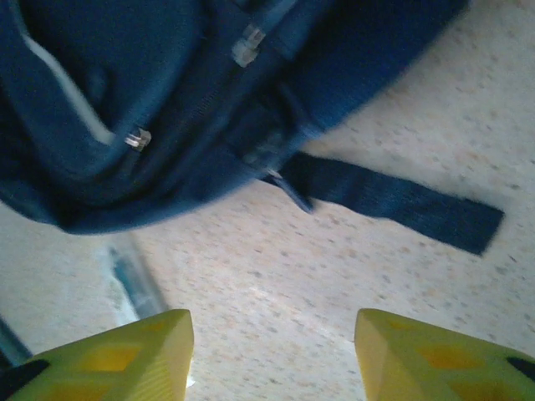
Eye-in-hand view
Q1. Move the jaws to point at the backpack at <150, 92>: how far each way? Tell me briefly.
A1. Just 2.5 in left and 1.9 in up.

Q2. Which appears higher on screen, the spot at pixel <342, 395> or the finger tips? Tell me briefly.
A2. In the shot, the finger tips appear higher than the spot at pixel <342, 395>.

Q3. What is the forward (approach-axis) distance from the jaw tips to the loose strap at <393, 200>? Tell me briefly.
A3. Looks like 3.4 in.

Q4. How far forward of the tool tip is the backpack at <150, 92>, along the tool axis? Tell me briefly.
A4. Something like 4.3 in.

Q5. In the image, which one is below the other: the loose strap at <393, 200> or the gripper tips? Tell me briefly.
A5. The gripper tips appear below the loose strap at <393, 200> in the image.

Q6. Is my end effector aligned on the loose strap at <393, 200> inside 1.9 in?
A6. No.

